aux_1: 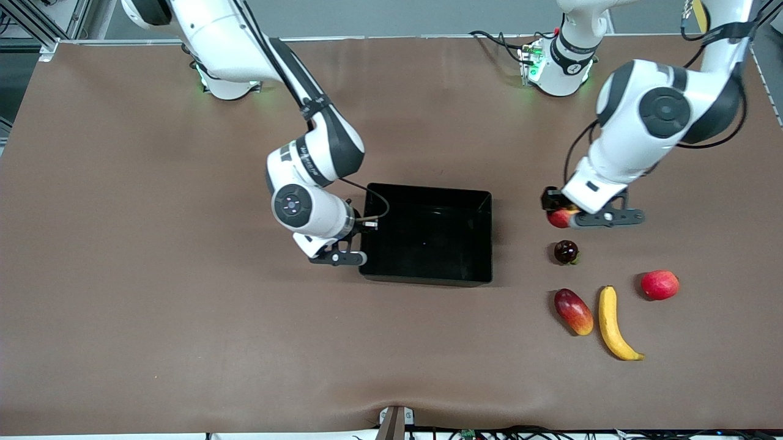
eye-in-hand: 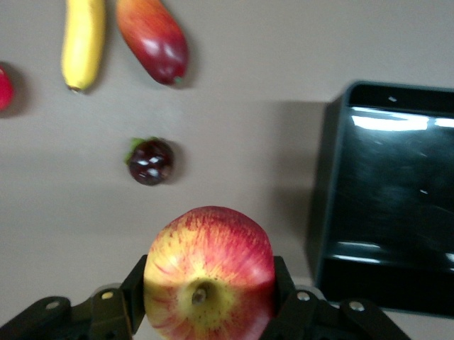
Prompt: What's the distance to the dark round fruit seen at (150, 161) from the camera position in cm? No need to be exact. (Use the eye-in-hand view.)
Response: 34

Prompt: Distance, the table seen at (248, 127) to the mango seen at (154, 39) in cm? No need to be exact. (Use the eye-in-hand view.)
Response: 16

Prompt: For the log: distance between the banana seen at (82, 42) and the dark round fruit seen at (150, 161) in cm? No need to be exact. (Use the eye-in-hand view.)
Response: 17

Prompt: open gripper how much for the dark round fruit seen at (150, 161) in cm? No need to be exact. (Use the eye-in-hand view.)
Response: 6

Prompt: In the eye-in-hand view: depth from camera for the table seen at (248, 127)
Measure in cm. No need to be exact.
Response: 38

